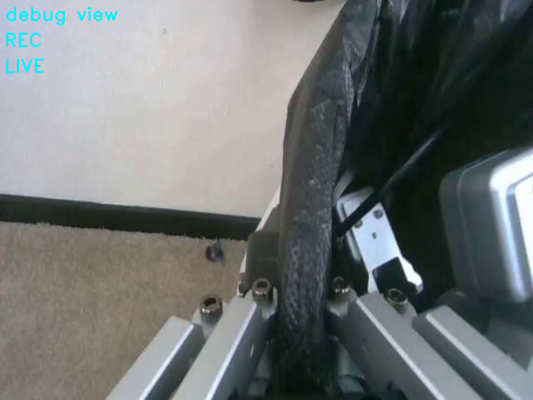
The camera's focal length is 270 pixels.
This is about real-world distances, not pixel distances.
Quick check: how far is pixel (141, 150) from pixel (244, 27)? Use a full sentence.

A string stretched from pixel (141, 150) to pixel (244, 27) would measure 25.0 cm.

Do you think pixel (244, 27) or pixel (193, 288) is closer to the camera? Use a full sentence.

Checking pixel (244, 27) against pixel (193, 288), the one with less depth is pixel (244, 27).

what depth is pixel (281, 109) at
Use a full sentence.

Pixel (281, 109) is at a depth of 46.5 cm.

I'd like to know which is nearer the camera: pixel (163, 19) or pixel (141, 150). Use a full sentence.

In this photo, of pixel (163, 19) and pixel (141, 150), the one closer to the camera is pixel (163, 19).

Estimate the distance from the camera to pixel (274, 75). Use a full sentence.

In camera coordinates, pixel (274, 75) has a depth of 42.8 cm.

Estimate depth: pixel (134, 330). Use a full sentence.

In camera coordinates, pixel (134, 330) has a depth of 47.7 cm.

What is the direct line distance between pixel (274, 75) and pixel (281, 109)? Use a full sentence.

distance from pixel (274, 75) to pixel (281, 109) is roughly 5.0 cm

